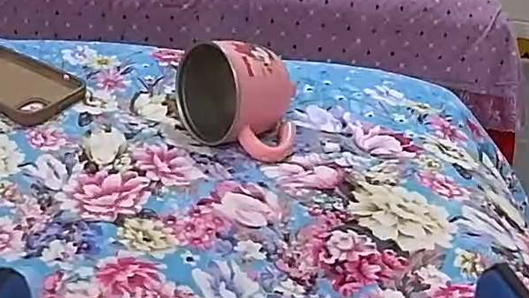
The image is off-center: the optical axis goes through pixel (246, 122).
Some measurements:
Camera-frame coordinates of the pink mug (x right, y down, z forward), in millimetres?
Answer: (-10, -4, 376)
